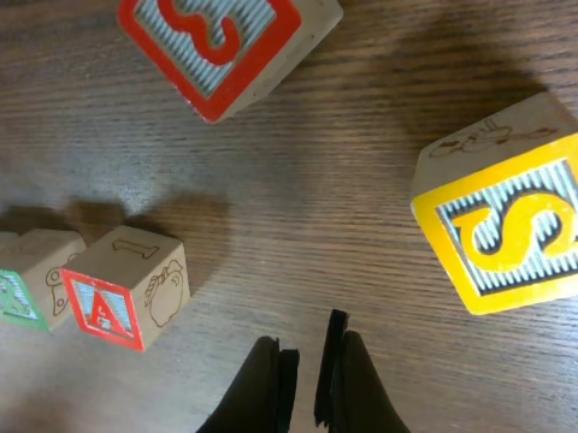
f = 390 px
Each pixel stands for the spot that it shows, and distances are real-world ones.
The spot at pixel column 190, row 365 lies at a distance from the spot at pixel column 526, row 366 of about 13.8 cm.
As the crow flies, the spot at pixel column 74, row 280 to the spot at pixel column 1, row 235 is 8.1 cm.
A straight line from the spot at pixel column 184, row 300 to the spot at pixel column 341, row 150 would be 9.1 cm long.
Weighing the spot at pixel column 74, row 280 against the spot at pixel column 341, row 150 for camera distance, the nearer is the spot at pixel column 341, row 150.
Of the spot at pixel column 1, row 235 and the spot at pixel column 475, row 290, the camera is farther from the spot at pixel column 1, row 235.
